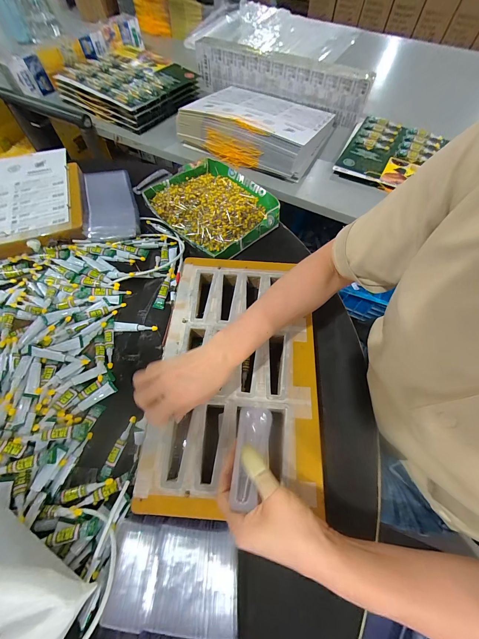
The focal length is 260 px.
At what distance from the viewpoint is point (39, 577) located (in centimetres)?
23.5

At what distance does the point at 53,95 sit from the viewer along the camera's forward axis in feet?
2.478

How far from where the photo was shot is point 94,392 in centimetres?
38.4

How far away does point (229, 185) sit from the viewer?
0.598 metres

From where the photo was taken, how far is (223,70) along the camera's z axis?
79.1cm

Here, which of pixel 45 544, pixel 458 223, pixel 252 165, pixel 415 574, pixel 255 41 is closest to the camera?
pixel 458 223

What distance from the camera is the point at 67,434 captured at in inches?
13.58

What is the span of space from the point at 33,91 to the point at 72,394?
93.5cm

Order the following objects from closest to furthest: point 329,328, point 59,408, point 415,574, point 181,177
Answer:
point 415,574 < point 59,408 < point 329,328 < point 181,177

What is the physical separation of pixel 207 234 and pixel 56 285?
11.59 inches

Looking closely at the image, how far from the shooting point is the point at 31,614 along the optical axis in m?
0.224

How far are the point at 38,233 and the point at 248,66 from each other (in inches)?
31.01

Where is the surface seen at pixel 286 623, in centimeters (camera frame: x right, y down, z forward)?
(5.7, 37.4, 31.8)

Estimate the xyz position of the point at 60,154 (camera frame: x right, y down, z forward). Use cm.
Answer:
(-41.2, -38.0, 59.3)

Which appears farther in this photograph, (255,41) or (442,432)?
(255,41)

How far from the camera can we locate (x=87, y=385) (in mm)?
389

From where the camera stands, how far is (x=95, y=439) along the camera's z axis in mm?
364

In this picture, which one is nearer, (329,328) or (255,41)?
(329,328)

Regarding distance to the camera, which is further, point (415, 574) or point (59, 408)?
point (59, 408)

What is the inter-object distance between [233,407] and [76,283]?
0.354 m

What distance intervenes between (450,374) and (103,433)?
0.416 m

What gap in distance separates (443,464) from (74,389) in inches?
17.52

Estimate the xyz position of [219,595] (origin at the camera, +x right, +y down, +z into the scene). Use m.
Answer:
(-0.023, 0.315, 0.295)
